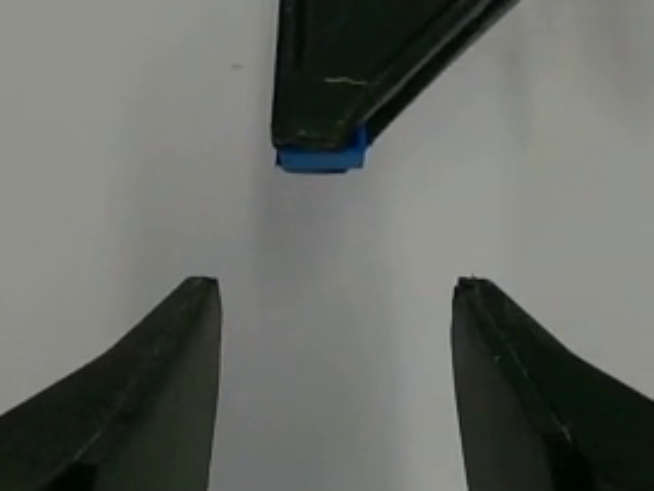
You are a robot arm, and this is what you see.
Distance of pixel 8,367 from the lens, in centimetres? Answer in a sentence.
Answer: The depth of pixel 8,367 is 35.2 cm.
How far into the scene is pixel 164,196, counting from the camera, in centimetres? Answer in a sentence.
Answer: From the lens, pixel 164,196 is about 37.8 cm away.
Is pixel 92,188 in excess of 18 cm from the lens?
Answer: yes
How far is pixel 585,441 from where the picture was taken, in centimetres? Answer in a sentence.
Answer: Along the camera's viewing axis, pixel 585,441 is 8.6 cm out.
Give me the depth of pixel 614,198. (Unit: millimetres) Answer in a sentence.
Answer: Seen from the camera, pixel 614,198 lies at a depth of 383 mm.
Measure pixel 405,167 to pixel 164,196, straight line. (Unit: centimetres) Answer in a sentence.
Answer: The Euclidean distance from pixel 405,167 to pixel 164,196 measures 9.7 cm.
